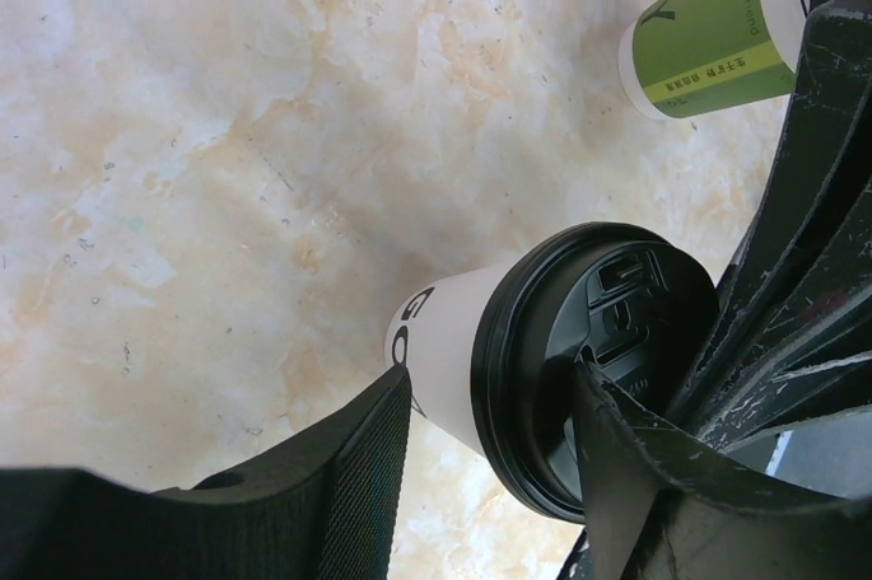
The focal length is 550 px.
In the direction the gripper is pointing, how far off is the green-sided cup seen at [705, 51] in cm?
Answer: 18.7 cm.
In which lateral direction, left or right, does the green-sided cup seen at [705, 51] sit relative to the gripper?
Answer: Right.
Tell me which way, left or right, the TCP should go for the lid seen at [553, 369].
Answer: Right.
